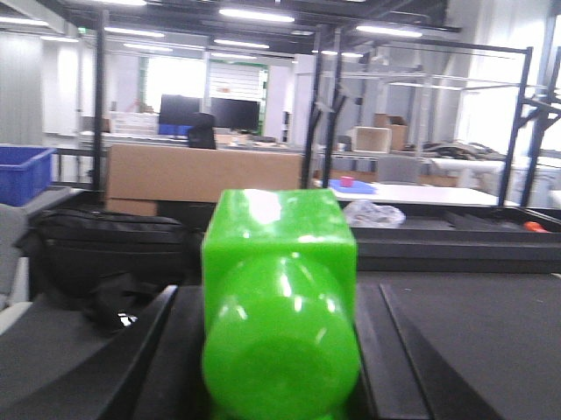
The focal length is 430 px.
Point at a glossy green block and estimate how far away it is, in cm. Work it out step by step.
Location: (280, 263)
Edges: (204, 304), (354, 304)
Size in pixels = 354 - 204 = 150 px
Physical size ≈ 3.1 cm
Distance from the camera = focal length * physical size / size in pixels = 430 * 3.1 / 150 = 8.9 cm
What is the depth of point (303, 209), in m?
0.105
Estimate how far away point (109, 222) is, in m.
0.831
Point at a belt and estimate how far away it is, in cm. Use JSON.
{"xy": [473, 342], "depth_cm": 77.9}
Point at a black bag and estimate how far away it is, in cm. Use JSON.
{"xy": [106, 249], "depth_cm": 79.9}
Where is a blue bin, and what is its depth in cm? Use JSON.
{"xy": [22, 171], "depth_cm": 145.3}
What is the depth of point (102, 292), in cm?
69.5
